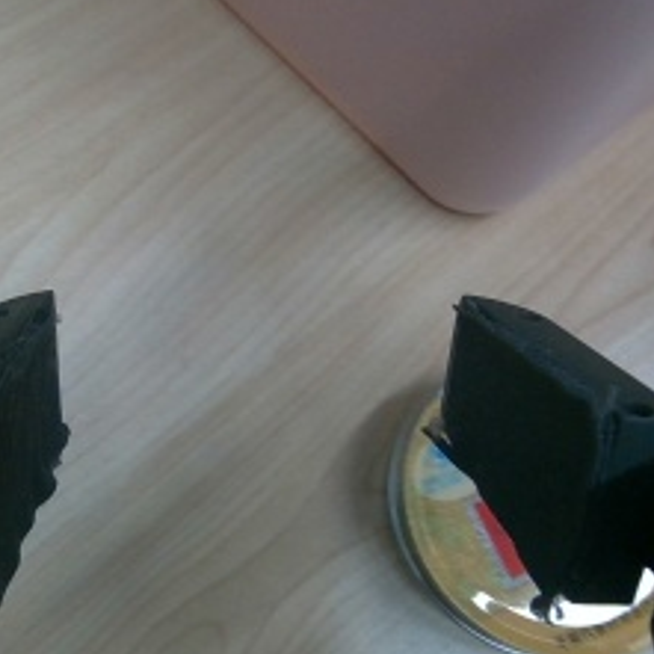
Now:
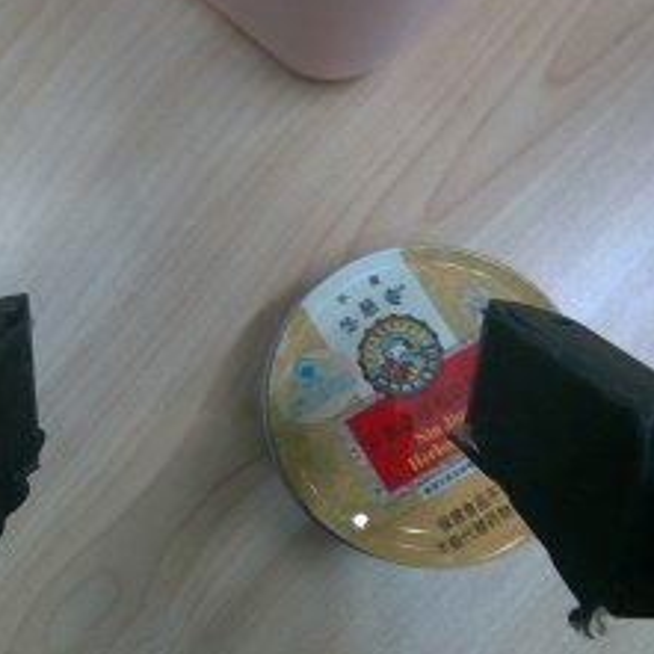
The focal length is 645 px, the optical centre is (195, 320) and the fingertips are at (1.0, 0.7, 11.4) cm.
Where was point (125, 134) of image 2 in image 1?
[279, 230]
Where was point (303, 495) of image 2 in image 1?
[429, 567]
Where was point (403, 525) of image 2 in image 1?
[524, 612]
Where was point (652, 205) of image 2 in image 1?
out of view
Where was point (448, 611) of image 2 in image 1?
out of view
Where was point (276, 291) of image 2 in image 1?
[402, 385]
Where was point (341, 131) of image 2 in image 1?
[470, 257]
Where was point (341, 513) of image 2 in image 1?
[464, 590]
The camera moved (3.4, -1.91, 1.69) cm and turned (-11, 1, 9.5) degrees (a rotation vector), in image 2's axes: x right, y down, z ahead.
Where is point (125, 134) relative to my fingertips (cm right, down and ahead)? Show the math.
Same point in image 1: (279, 230)
Lens distortion: small
With the camera's turn undone = (279, 230) rotated by (11, -1, -9.5) degrees = (244, 87)
Shift in x = 244 − 125 = 119 px
Pixels from centre = 244 − 195 = 49 px
Depth = (focal length × move right − pixels from centre × move ahead) ÷ shift = (645 × 3.4 − 49 × 1.69) ÷ 119 = (2193 − 82.81) ÷ 119 = 2110.19 ÷ 119 = 17.7 cm
Right of the camera = (x − centre x) × depth ÷ focal length = (125 − 195) × 17.7 ÷ 645 = -1.9 cm
Down from the camera = (y − centre y) × depth ÷ focal length = (134 − 320) × 17.7 ÷ 645 = -5.1 cm
From the fingertips = (right, down, depth) − fingertips = (-1.9, -5.1, 17.7) − (1.0, 0.7, 11.4) = (-2.9, -5.8, 6.3) cm
Would closing now pinch that exact spot? no
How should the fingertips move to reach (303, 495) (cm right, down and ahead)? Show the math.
Same point in image 1: (429, 567)
Lens distortion: small
With the camera's turn undone = (429, 567) rotated by (11, -1, -9.5) degrees = (431, 395)
Shift in x = 431 − 303 = 128 px
Pixels from centre = 431 − 195 = 236 px
Depth = (focal length × move right − pixels from centre × move ahead) ÷ shift = (645 × 3.4 − 236 × 1.69) ÷ 128 = (2193 − 398.84) ÷ 128 = 1794.16 ÷ 128 = 14.0 cm
Right of the camera = (x − centre x) × depth ÷ focal length = (303 − 195) × 14.0 ÷ 645 = 2.3 cm
Down from the camera = (y − centre y) × depth ÷ focal length = (495 − 320) × 14.0 ÷ 645 = 3.8 cm
From the fingertips = (right, down, depth) − fingertips = (2.3, 3.8, 14.0) − (1.0, 0.7, 11.4) = (1.3, 3.1, 2.6) cm
Would closing now pinch that exact spot? no
